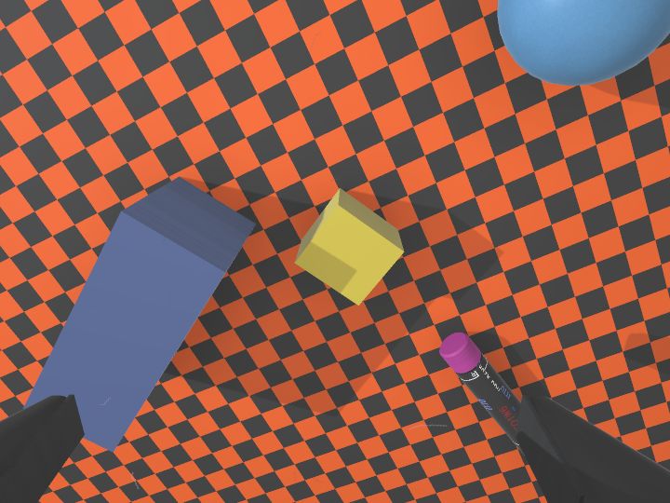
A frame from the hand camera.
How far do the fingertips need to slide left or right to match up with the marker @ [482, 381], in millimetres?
81 mm to the right
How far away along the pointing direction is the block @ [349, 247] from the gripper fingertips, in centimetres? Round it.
approximately 9 cm
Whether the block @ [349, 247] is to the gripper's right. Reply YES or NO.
YES
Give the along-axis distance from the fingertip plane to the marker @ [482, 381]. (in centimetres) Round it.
approximately 10 cm
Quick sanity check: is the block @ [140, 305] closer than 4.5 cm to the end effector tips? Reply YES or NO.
NO
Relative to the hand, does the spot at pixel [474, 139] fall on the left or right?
right
